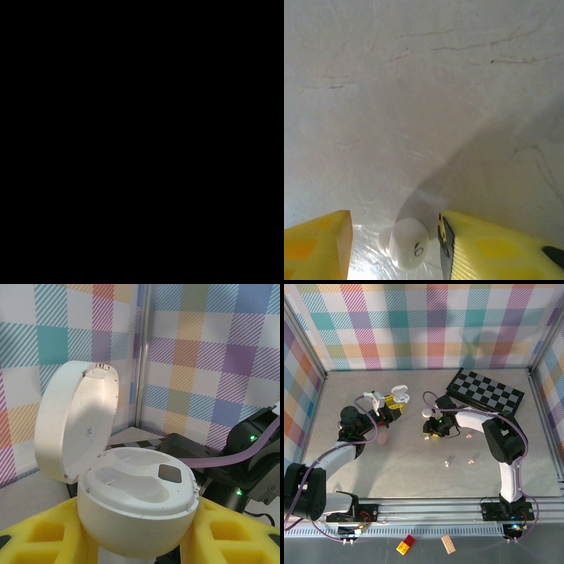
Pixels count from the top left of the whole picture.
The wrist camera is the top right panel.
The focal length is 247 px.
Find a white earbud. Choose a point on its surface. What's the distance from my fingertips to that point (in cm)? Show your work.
Where the fingertips would meet: pixel (394, 223), depth ≈ 9.3 cm
White earbud: pixel (409, 245), depth ≈ 9.5 cm
Ahead = object depth - fingertip depth = 9.5 - 9.3 = 0.2 cm
Right of the fingertips ≈ 0.6 cm
Down from the fingertips ≈ 1.0 cm
Distance = √(ahead² + right² + down²) = √(0.2² + 0.6² + 1.0²) = 1.2 cm
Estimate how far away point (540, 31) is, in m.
0.06
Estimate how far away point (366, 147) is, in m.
0.11
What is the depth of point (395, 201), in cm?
10.8
